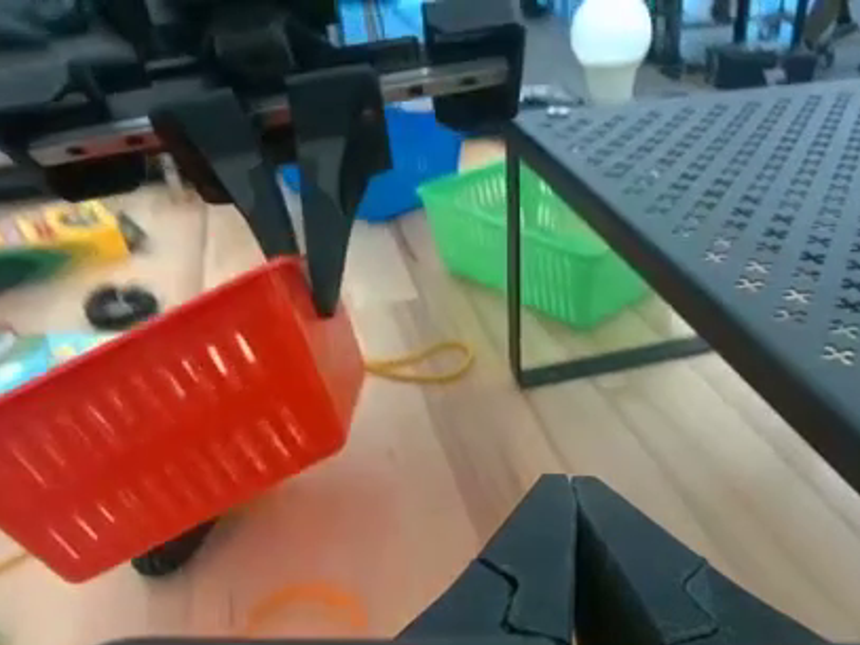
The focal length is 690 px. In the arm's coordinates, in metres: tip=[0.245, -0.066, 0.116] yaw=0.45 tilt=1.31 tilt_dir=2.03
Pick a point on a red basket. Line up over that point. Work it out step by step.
Red basket: at (165, 426)
Spot straight below the gripper: (579, 500)
Error right in the image ≈ -0.106 m
Error up in the image ≈ 0.064 m
Image right, in the arm's axes = (cos(yaw), sin(yaw)) = (cos(0.45), sin(0.45)) = (0.900, 0.435)
Image up, in the arm's axes = (-sin(yaw), cos(yaw)) = (-0.435, 0.900)
Move = error right × image right + error up × image up = -0.106 × (0.900, 0.435) + 0.064 × (-0.435, 0.900) = (-0.123, 0.011) m
Goal = tip + move = (0.245, -0.066) + (-0.123, 0.011) = (0.122, -0.055) m
Length of the move = √((-0.123)² + 0.011²) = 0.123 m
Lined up to begin with (within 0.02 m)? 0.123 ≥ 0.02, so no
